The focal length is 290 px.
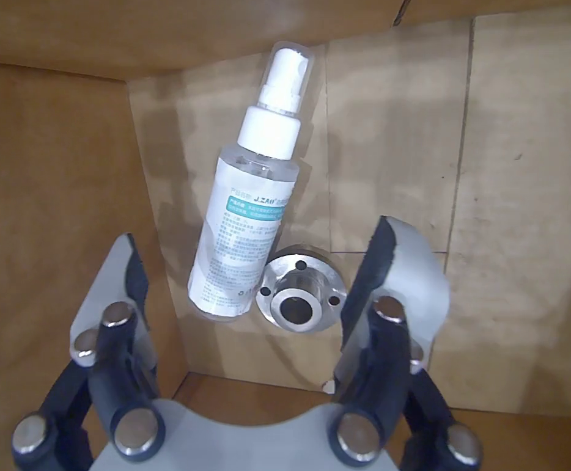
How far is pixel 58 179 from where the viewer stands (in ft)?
0.388

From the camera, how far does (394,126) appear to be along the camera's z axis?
0.474 ft

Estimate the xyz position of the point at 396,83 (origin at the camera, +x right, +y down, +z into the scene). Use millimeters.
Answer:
(50, -70, 139)

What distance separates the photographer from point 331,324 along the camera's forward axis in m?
0.177

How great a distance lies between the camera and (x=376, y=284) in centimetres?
9.5

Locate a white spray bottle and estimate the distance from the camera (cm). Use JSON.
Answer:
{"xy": [246, 208], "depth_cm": 13.4}

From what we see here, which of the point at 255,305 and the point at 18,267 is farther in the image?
the point at 255,305

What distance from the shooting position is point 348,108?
146 millimetres

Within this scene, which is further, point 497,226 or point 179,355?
point 179,355

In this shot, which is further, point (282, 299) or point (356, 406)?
point (282, 299)

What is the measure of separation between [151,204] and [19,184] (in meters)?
0.079

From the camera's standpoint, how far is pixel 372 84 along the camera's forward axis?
141mm

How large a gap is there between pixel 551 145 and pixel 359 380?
0.463 feet

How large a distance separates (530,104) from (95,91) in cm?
20.5

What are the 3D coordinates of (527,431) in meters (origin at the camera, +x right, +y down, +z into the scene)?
(0.142, 0.115, 0.173)

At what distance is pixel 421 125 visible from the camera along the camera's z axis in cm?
14.2

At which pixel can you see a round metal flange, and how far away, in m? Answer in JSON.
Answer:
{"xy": [300, 294], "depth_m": 0.160}

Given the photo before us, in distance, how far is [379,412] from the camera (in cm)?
6.5

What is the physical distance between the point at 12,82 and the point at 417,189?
0.180 metres
